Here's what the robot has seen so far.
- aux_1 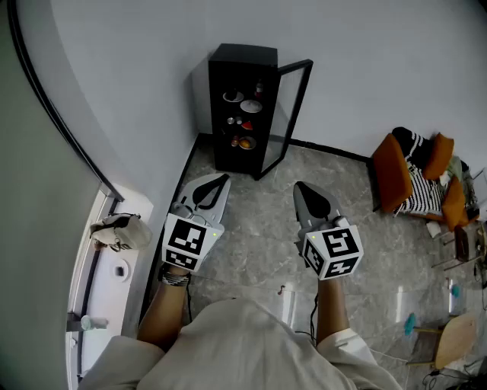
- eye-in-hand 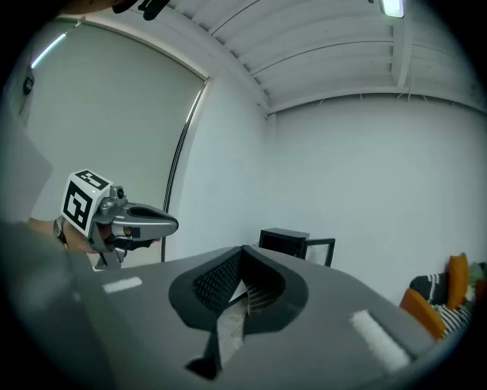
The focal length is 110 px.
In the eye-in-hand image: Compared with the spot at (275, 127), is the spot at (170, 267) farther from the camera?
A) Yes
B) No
B) No
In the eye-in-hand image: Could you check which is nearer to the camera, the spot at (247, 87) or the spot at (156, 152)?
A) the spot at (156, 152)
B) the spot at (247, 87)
A) the spot at (156, 152)
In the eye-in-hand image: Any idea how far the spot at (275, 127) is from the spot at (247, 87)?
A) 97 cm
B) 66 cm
B) 66 cm
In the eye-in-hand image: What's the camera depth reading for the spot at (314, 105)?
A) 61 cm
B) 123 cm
B) 123 cm
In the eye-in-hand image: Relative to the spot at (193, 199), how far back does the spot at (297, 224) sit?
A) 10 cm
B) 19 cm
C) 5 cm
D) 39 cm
D) 39 cm
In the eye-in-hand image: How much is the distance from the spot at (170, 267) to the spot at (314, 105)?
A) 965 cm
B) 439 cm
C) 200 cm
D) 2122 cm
C) 200 cm
